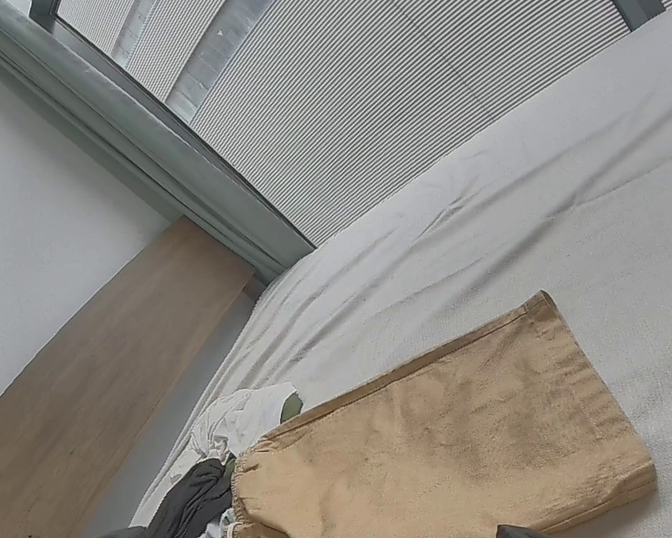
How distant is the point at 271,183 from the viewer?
145.8 centimetres

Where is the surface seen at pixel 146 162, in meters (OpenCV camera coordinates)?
(-0.723, -0.433, 1.348)

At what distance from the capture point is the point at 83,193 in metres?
1.305

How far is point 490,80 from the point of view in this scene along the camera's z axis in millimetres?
1046

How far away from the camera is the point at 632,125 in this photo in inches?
17.53

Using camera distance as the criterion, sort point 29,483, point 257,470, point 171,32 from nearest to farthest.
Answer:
1. point 257,470
2. point 29,483
3. point 171,32

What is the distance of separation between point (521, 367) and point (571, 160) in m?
0.374

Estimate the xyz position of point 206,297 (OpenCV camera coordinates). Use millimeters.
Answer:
(-488, 98, 1356)

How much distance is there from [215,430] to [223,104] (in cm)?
117.4

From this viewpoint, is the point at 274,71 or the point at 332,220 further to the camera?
the point at 332,220

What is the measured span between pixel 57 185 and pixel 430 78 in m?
1.375

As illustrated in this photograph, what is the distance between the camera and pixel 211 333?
128.3 cm

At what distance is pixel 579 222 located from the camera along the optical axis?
0.395m

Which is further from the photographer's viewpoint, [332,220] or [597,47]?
[332,220]

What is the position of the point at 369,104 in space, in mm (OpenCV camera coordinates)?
(109, -537, 1196)

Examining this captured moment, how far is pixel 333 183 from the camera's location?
1.378 metres

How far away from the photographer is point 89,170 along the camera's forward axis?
1379 mm

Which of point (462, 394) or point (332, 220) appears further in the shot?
point (332, 220)

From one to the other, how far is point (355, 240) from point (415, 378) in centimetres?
72.3

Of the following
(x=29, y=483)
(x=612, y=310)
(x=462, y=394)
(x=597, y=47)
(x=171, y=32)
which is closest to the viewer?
(x=612, y=310)

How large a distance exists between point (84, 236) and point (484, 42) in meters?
1.464

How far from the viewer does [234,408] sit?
2.125 ft

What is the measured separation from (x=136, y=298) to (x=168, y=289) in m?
0.124
